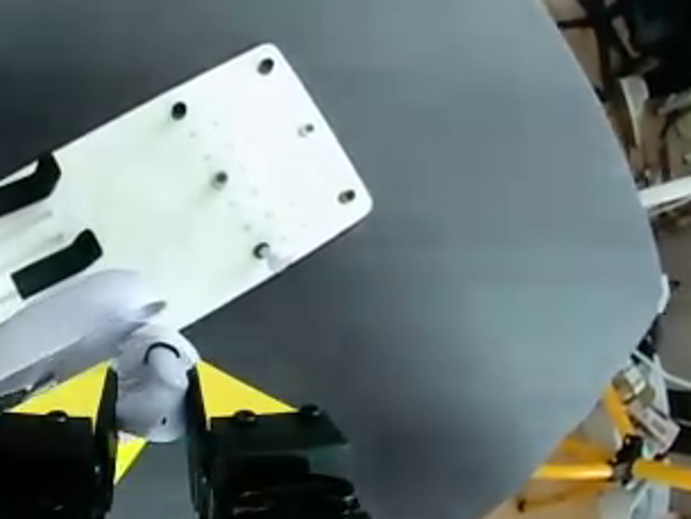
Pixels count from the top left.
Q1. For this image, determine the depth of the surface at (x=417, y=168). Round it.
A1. Approximately 41 centimetres.

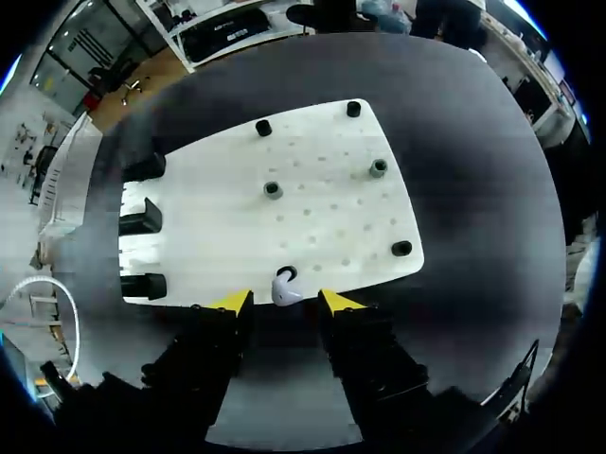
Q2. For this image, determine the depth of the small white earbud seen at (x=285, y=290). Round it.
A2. Approximately 10 centimetres.

